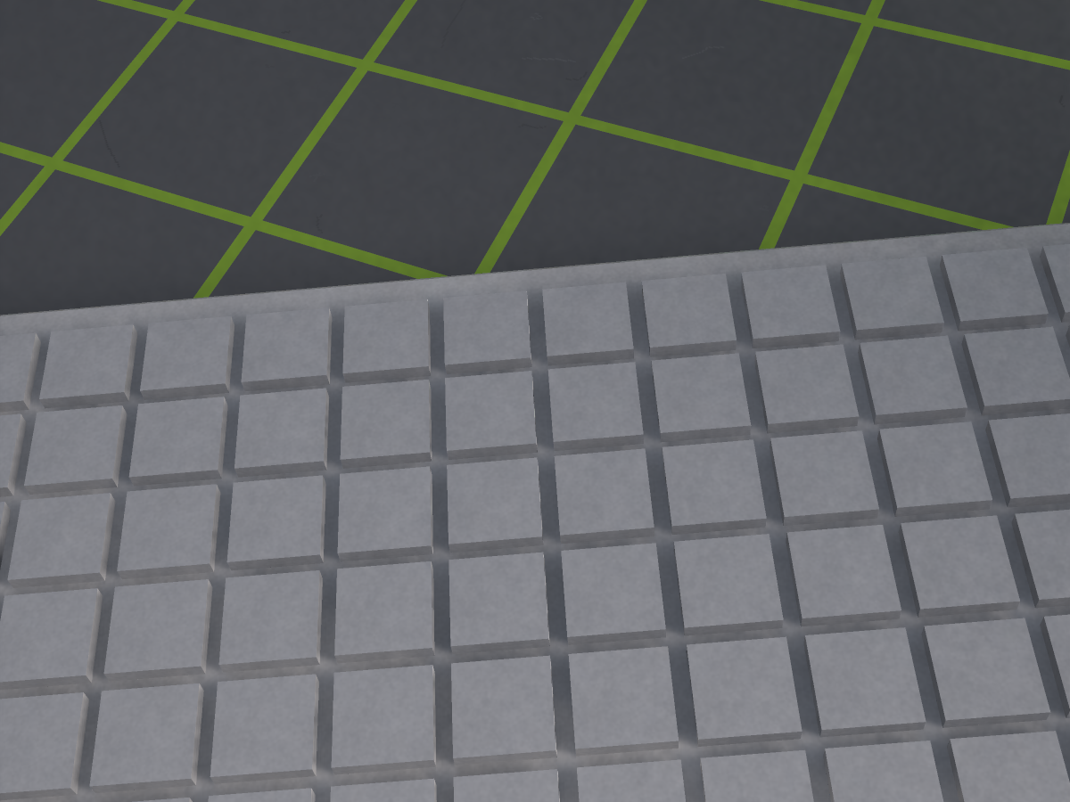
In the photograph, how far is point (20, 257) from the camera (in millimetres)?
315

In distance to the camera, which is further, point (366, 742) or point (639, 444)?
point (639, 444)

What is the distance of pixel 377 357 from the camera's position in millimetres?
271

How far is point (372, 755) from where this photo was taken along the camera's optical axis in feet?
0.74

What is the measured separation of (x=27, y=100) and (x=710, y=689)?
0.22 m

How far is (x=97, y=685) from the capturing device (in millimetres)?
240

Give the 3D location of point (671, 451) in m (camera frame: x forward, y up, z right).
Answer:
(0.255, -0.009, 0.024)

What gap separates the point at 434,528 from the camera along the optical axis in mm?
252

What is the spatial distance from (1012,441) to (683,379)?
5.8cm

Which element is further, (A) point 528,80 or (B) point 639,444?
(A) point 528,80

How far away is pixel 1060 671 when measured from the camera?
22.6cm

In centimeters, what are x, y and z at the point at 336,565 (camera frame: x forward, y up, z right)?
(25.0, -2.8, -3.4)

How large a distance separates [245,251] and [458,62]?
71 mm

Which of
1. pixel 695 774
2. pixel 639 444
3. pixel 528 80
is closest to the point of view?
pixel 695 774

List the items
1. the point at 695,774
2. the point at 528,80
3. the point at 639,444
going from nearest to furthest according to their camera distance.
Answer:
the point at 695,774 → the point at 639,444 → the point at 528,80

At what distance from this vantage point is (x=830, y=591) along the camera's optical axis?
0.24 m

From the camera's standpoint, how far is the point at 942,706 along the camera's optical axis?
0.736ft

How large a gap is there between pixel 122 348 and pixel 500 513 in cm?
8.3

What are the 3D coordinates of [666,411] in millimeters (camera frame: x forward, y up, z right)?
(260, -2, 23)

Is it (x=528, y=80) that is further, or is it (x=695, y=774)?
(x=528, y=80)

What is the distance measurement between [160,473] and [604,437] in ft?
0.26

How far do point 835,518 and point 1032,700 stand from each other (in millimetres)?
43

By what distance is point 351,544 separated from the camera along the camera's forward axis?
0.25 meters
